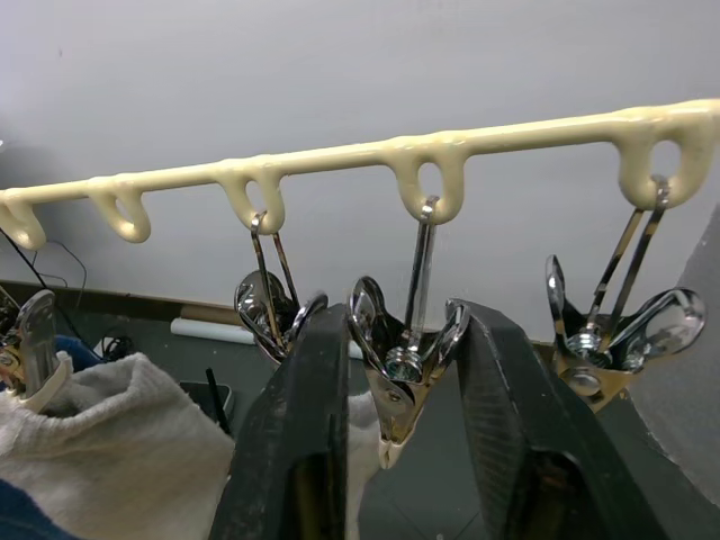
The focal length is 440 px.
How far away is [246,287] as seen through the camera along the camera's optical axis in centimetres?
14.2

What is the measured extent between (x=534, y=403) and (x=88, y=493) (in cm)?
21.6

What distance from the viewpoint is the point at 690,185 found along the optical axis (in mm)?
101

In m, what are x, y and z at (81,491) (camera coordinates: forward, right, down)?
(0.196, -0.126, 0.101)

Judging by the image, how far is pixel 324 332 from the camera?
83 mm

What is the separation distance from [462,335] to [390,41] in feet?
2.450

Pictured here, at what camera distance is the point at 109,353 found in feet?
3.687

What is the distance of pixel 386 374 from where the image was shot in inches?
3.94

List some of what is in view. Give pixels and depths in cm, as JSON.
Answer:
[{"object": "metal clip", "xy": [403, 377], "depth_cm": 10.4}]

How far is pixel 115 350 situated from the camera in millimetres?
1140

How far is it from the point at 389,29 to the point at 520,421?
77.6cm

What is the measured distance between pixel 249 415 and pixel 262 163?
0.072 meters

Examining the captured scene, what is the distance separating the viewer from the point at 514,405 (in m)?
0.066

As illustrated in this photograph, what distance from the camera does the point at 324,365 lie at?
0.074 m

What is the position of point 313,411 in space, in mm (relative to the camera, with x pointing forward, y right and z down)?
(65, -7, 22)
